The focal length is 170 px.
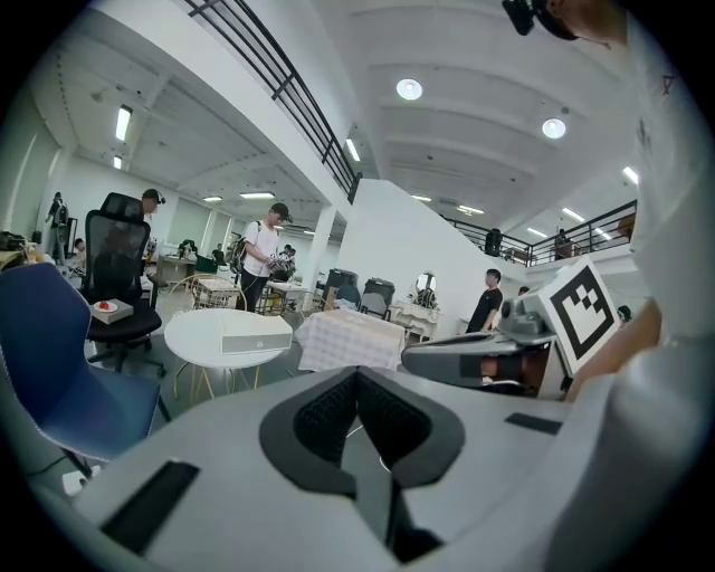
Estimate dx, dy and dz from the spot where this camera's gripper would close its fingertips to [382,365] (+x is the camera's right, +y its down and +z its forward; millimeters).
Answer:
(147, 418, 834)

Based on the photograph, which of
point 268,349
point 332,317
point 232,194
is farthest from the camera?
point 232,194

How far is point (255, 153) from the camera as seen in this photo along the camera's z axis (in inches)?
84.79

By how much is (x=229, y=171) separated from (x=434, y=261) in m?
4.771

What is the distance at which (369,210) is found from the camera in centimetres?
401.7

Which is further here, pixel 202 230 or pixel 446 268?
pixel 202 230

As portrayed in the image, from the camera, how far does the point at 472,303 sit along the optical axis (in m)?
3.355

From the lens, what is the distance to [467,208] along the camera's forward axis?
6666 mm

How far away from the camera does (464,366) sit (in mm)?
113

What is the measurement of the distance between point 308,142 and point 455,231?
356.6 cm

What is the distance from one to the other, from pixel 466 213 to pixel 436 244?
5.592 m

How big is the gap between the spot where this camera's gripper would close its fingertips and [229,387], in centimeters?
140.8

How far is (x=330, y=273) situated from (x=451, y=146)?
543.3 centimetres

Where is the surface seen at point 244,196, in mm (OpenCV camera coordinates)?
(-2744, -2220, 3384)

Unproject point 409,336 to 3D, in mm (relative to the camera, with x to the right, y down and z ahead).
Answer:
(1167, 1109, 3557)

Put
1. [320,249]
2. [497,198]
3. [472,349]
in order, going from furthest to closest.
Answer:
[497,198]
[320,249]
[472,349]

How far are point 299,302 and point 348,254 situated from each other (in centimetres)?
161.5

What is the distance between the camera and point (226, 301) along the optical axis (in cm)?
184.0

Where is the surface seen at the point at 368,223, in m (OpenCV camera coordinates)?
(0.282, -1.550, 4.002)

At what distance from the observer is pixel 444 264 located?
3.560 meters

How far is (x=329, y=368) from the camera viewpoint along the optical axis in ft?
3.489

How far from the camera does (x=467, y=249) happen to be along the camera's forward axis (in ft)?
11.341

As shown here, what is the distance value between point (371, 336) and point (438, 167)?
6.954m

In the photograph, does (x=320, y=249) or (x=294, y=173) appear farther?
(x=320, y=249)

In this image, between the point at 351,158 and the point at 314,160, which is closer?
the point at 314,160

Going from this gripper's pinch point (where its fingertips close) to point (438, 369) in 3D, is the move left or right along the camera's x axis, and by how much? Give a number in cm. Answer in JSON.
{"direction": "right", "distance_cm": 6.1}

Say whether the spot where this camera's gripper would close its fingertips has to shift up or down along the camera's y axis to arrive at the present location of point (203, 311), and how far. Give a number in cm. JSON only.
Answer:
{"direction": "down", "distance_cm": 6.2}
